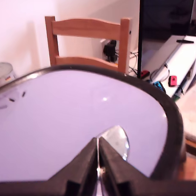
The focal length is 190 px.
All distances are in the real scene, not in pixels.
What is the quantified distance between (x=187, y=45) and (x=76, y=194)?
4.557 ft

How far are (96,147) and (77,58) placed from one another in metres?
0.505

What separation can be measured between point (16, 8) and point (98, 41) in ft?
1.405

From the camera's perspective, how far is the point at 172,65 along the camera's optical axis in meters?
1.071

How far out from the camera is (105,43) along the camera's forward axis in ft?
3.179

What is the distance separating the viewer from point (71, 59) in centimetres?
60.3

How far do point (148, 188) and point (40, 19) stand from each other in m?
0.688

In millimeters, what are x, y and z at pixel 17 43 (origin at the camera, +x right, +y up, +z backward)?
(-252, 170, -596)

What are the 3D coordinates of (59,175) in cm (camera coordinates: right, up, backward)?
(-1.7, -3.4, -8.3)

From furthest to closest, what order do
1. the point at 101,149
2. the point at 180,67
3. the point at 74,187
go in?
the point at 180,67, the point at 101,149, the point at 74,187

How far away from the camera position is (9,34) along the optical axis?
1.867ft

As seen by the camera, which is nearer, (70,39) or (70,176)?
(70,176)

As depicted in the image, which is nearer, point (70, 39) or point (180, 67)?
point (70, 39)

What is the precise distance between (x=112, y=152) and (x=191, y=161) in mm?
273

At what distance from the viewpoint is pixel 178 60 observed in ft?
3.655

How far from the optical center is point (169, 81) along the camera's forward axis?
93.1 centimetres

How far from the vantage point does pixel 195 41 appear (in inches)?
51.45

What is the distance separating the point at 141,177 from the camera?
0.271 ft

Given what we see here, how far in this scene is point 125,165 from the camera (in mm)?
92

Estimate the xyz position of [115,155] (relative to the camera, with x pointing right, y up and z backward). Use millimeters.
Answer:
(9, -30, -103)

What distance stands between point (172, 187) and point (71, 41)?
77.2 centimetres

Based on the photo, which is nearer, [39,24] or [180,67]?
[39,24]

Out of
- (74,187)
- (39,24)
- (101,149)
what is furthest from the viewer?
(39,24)
